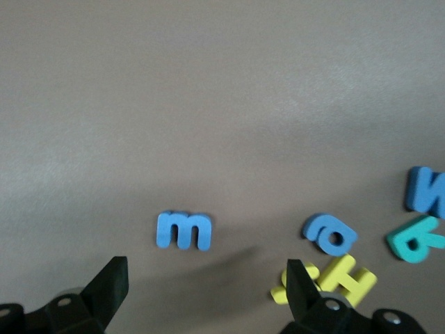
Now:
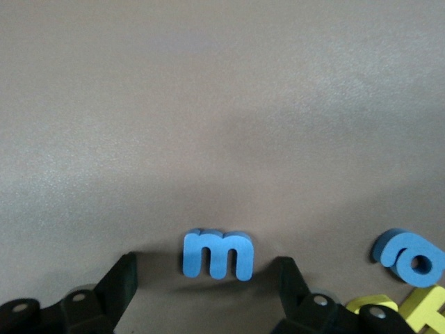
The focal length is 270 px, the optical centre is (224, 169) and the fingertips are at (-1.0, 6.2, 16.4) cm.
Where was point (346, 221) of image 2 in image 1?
[284, 207]
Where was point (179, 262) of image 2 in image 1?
[154, 236]
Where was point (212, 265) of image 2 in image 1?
[179, 238]
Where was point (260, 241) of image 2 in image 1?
[217, 221]
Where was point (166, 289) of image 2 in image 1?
[143, 257]
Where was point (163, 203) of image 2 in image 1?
[142, 190]
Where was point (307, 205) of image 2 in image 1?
[254, 194]
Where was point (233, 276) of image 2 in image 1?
[195, 247]
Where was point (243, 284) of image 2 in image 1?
[203, 253]
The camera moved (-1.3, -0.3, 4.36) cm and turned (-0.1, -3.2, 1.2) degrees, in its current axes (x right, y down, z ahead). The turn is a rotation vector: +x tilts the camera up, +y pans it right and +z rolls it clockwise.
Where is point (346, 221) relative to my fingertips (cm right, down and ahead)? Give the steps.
Match in image 1: (284, 207)
Lens distortion: small
Corrected for the turn = (284, 207) rotated by (0.1, 3.2, -1.2) degrees = (301, 206)
Disparity in x = 301 - 346 = -45 px
Pixels from centre = 301 - 224 = 77 px
Depth = (focal length · move right - pixels from centre · move ahead) / disparity = (270 · (-1.3) - 77 · 4.36) / (-45) = (-351 - 335.72) / (-45) = -686.72 / (-45) = 15.3 cm
Right of the camera = (x - centre x) · depth / focal length = (346 - 224) · 15.3 / 270 = 6.9 cm
Down from the camera = (y - centre y) · depth / focal length = (221 - 169) · 15.3 / 270 = 2.9 cm
From the fingertips = (right, down, depth) - fingertips = (6.9, 2.9, 15.3) - (-1.0, 6.2, 16.4) = (7.9, -3.3, -1.1) cm
Between the fingers? no
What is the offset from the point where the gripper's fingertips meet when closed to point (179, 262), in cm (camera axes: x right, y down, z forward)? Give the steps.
Match in image 1: (154, 236)
Lens distortion: small
Corrected for the turn = (154, 236) rotated by (0.1, 3.2, -1.2) degrees = (171, 236)
Disparity in y = 236 - 262 = -26 px
Pixels from centre = 236 - 169 = 67 px
Depth = (focal length · move down - pixels from centre · move ahead) / disparity = (270 · (-0.3) - 67 · 4.36) / (-26) = (-81 - 292.12) / (-26) = -373.12 / (-26) = 14.4 cm
Right of the camera = (x - centre x) · depth / focal length = (179 - 224) · 14.4 / 270 = -2.4 cm
Down from the camera = (y - centre y) · depth / focal length = (262 - 169) · 14.4 / 270 = 5.0 cm
From the fingertips = (right, down, depth) - fingertips = (-2.4, 5.0, 14.4) - (-1.0, 6.2, 16.4) = (-1.4, -1.2, -2.0) cm
Between the fingers? maybe
